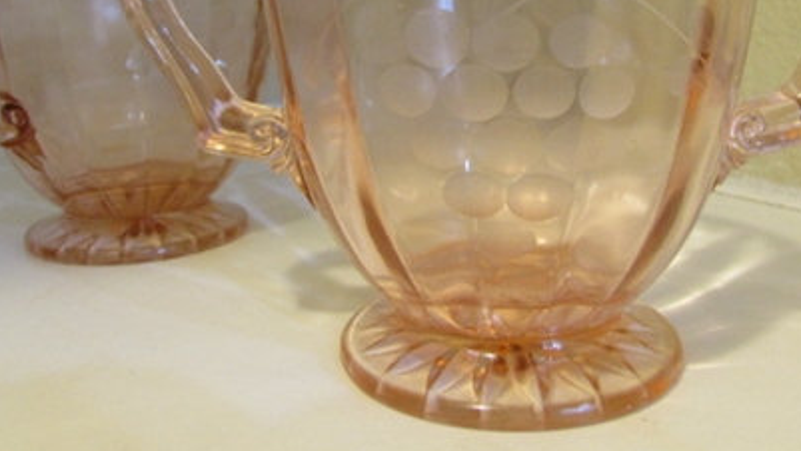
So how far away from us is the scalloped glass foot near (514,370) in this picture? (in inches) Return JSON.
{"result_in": 11}
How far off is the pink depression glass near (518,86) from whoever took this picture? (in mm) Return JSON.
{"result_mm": 273}
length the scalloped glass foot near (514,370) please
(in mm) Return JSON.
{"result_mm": 59}
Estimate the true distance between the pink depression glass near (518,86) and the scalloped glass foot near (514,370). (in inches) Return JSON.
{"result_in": 2}
